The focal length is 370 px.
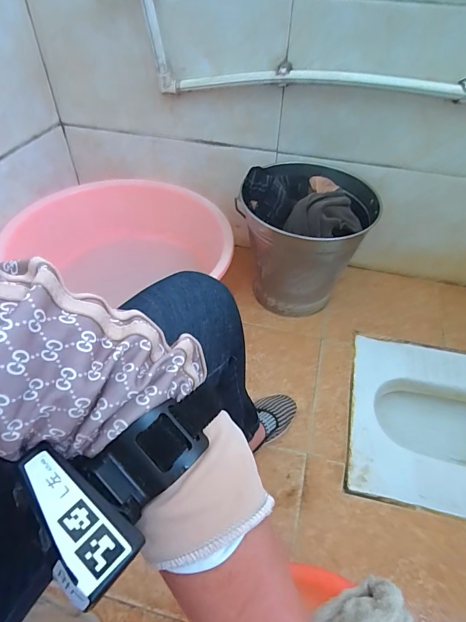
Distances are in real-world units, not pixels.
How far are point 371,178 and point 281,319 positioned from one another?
1.353ft

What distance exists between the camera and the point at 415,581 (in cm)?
56.1

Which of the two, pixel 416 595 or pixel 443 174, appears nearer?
pixel 416 595

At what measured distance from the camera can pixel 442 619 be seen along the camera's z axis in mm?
527

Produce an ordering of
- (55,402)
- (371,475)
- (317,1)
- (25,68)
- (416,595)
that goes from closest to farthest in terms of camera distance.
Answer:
1. (55,402)
2. (416,595)
3. (371,475)
4. (317,1)
5. (25,68)

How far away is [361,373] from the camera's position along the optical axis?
0.84 m

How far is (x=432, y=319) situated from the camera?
3.162 ft

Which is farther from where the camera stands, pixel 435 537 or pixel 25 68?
pixel 25 68

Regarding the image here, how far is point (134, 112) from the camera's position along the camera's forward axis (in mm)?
946

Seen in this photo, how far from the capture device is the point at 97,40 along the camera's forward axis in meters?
0.84

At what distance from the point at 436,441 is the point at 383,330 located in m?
0.29

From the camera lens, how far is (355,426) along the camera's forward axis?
29.71 inches

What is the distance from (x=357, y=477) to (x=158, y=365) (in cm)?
62.4

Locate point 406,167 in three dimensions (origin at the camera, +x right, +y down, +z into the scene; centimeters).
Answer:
(41.3, -34.0, 89.2)

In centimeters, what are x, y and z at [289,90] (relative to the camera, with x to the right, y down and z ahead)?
(12.4, -47.7, 82.4)

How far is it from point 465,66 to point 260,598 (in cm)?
97.5

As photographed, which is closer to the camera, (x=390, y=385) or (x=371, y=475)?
(x=371, y=475)

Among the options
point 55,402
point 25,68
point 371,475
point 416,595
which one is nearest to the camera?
point 55,402

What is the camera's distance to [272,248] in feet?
2.72

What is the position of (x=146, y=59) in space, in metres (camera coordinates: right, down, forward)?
(-0.189, -0.552, 0.844)

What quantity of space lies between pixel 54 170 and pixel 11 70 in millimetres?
236

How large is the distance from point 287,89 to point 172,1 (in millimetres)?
297

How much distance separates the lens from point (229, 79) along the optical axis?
0.84m
